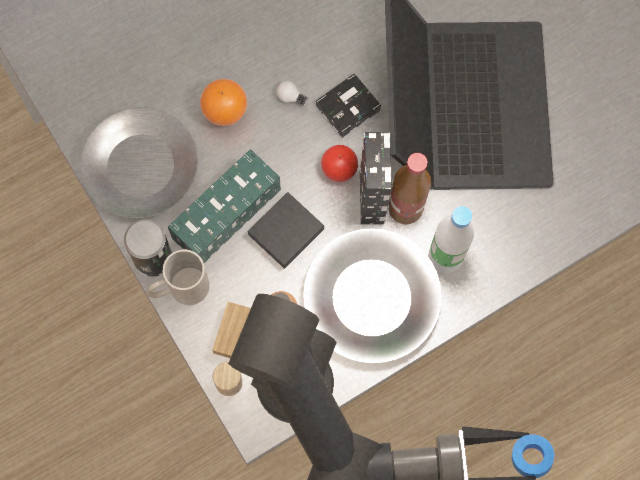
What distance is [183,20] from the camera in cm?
221.6

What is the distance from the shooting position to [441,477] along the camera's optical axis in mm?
1795

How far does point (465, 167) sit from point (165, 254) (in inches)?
21.01

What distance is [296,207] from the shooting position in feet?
6.879

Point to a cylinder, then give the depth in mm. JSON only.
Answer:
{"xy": [227, 379], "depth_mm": 1978}

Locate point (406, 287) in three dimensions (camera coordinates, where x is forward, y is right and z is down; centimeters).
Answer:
(208.2, 14.5, 7.9)

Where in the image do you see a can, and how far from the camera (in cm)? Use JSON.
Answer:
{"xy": [147, 246], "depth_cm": 197.4}

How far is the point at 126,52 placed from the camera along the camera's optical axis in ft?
7.211

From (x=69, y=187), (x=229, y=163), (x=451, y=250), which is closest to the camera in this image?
(x=451, y=250)

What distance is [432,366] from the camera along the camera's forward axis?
8.975ft

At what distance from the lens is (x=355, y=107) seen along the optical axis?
214.5 centimetres

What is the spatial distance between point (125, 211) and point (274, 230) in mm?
254

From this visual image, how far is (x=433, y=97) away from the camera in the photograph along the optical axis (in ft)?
7.112

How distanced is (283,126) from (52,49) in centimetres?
43.4

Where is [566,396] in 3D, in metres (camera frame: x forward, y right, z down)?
(2.720, 0.539, 0.342)

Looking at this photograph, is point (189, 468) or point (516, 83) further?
point (189, 468)

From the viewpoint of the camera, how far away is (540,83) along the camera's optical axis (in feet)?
7.142

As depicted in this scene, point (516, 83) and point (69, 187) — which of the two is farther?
point (69, 187)

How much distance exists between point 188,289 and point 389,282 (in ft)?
1.128
